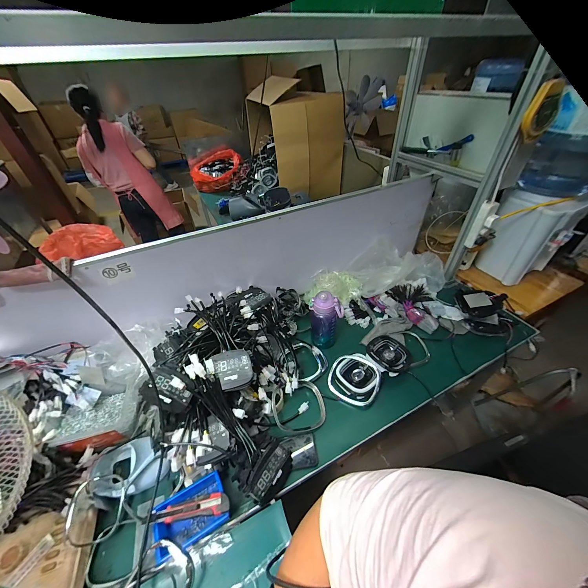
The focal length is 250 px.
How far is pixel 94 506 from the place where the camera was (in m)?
0.555

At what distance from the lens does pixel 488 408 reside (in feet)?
4.491

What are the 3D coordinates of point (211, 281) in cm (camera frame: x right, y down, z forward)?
(-29.1, -4.4, 89.2)

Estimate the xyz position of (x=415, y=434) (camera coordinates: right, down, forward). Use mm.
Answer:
(649, 747, 1345)

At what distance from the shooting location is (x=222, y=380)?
0.619m

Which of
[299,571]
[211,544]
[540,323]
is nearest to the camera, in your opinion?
[299,571]

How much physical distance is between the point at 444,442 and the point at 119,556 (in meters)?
1.424

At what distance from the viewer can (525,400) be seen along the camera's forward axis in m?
1.329

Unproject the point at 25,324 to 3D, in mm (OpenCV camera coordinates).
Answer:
(-756, 84, 710)

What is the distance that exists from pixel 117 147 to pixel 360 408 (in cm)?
211.5

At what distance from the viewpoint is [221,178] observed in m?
1.998

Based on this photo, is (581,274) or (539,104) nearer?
(539,104)

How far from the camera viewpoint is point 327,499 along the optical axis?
31.1cm

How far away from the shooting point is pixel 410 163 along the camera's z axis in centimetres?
119.2

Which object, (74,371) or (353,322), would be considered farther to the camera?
(353,322)

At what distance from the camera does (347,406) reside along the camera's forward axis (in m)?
0.759

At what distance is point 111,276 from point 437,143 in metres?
1.315

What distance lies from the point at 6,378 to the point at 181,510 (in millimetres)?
554

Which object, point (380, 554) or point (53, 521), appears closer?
point (380, 554)

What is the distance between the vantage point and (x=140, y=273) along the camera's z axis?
0.764 metres

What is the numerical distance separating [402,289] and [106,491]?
1.080 meters

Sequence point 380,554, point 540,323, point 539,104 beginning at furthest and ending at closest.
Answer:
point 540,323
point 539,104
point 380,554

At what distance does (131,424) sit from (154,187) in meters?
1.786
